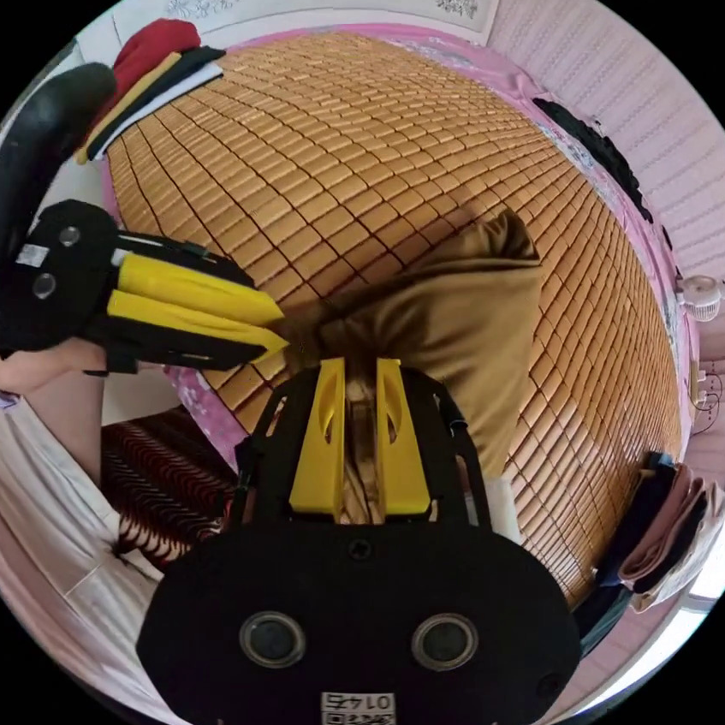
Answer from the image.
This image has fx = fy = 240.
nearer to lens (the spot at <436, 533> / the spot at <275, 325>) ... the spot at <436, 533>
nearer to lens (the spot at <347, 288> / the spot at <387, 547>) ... the spot at <387, 547>
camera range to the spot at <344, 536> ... 4.6 centimeters
